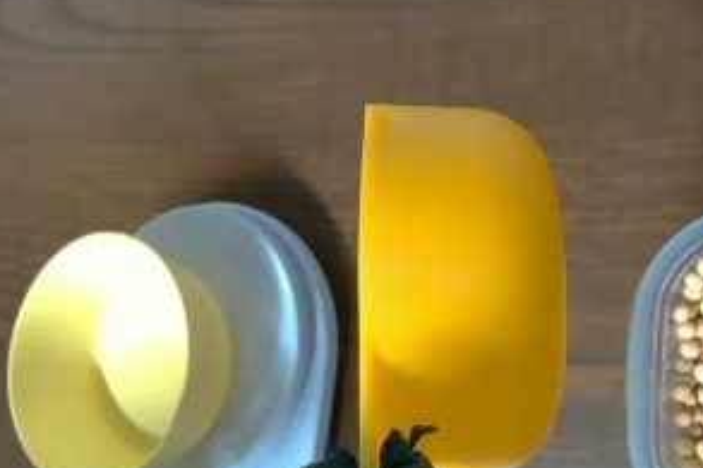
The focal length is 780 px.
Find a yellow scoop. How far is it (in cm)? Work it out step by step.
Location: (464, 301)
Edge pixels: (358, 295), (565, 295)
Apparent span = 565 − 358 = 207 px
True span ≈ 3.0 cm
Depth = focal length × true span / apparent span = 780 × 3.0 / 207 = 11.3 cm
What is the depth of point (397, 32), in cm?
41.0
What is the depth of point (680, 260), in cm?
25.5
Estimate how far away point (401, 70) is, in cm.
40.3
